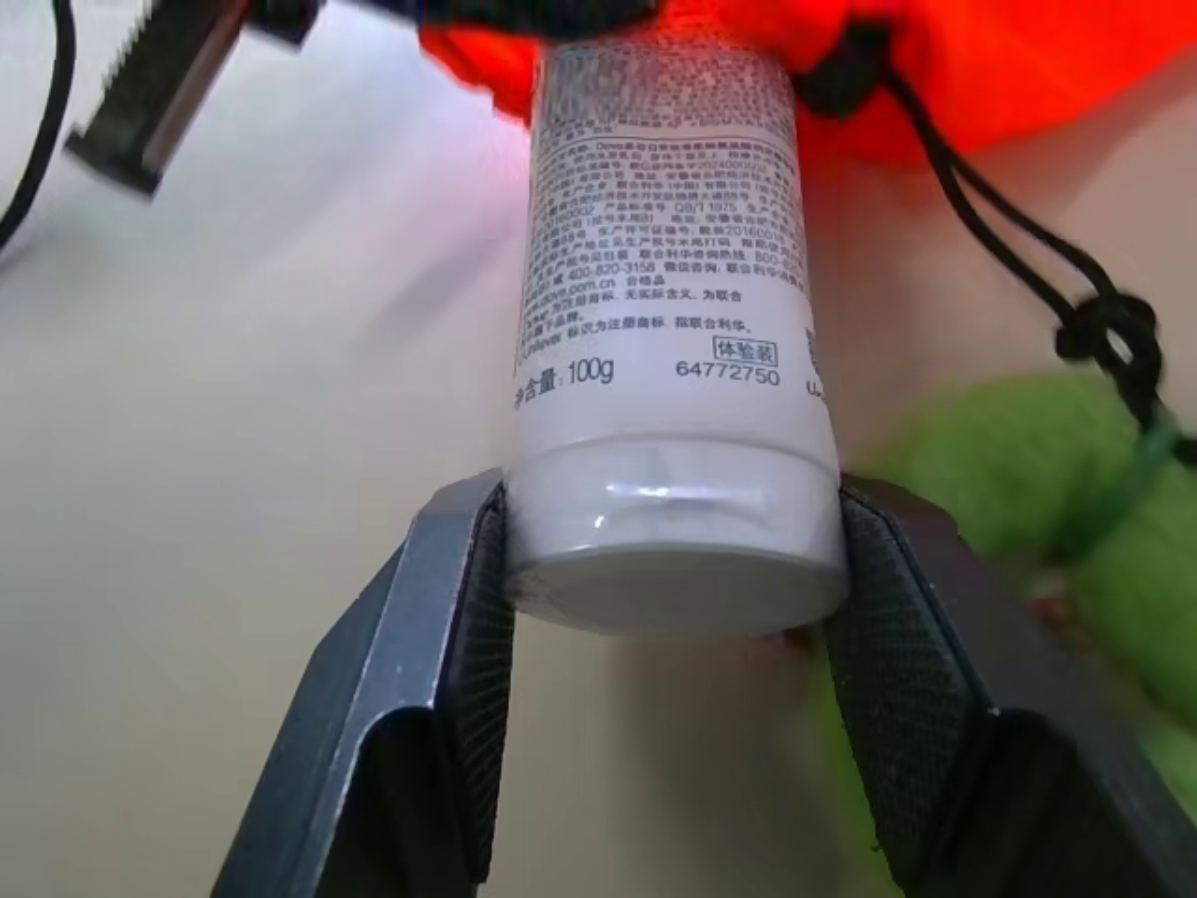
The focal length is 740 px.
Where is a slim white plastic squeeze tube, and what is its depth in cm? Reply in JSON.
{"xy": [676, 472], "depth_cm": 7.9}
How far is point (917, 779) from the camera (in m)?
0.065
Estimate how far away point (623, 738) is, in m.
0.094
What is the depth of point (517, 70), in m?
0.143
